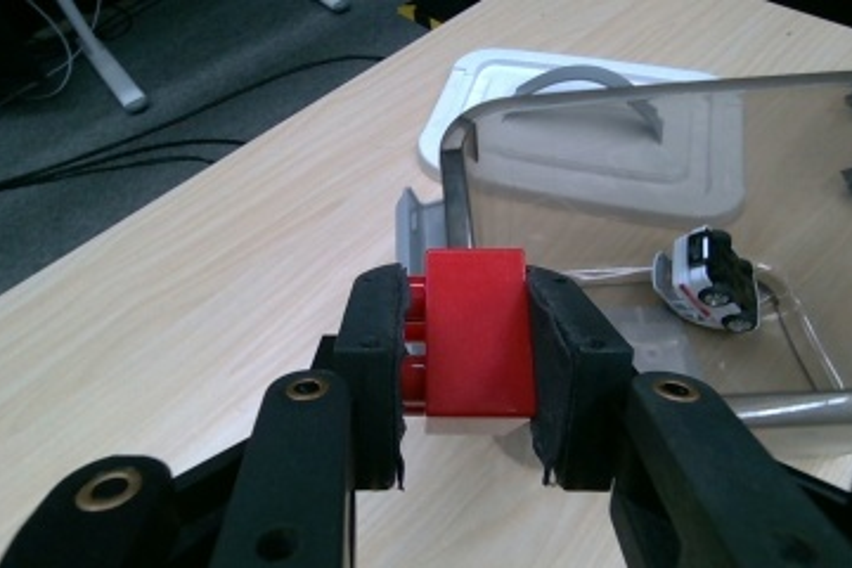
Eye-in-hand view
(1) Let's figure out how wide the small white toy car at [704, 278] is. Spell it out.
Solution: two inches
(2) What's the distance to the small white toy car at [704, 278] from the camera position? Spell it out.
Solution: eleven inches
